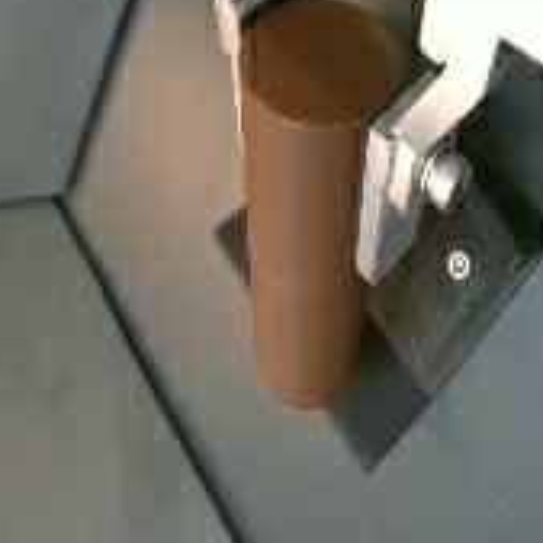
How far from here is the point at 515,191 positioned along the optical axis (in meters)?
0.204

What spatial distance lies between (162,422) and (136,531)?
2.10 inches

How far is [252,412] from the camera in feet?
1.009

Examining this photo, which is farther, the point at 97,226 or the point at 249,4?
the point at 97,226

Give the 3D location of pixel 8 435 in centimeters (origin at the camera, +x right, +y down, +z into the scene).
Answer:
(-17.7, 8.3, 34.4)

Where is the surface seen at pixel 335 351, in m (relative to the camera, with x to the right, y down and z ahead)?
(0.022, 0.020, 0.168)

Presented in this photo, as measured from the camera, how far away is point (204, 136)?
1.027 feet

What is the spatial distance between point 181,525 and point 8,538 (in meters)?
0.110

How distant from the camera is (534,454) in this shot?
8.26 inches

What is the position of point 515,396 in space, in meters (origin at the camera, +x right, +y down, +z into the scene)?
(0.108, 0.041, 0.214)

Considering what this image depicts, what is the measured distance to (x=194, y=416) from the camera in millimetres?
338

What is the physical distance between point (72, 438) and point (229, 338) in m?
0.123

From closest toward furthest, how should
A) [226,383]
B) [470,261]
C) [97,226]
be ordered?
1. [470,261]
2. [226,383]
3. [97,226]

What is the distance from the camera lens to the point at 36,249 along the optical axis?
15.51 inches

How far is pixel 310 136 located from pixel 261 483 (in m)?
0.229

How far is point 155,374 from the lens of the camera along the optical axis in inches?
14.11

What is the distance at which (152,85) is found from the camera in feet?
1.109

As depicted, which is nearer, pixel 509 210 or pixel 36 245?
pixel 509 210

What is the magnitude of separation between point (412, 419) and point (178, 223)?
0.181m

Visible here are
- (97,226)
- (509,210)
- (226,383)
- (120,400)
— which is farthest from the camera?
(97,226)

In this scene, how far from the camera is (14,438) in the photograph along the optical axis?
1.125 feet

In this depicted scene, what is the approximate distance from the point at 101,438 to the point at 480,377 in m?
0.244
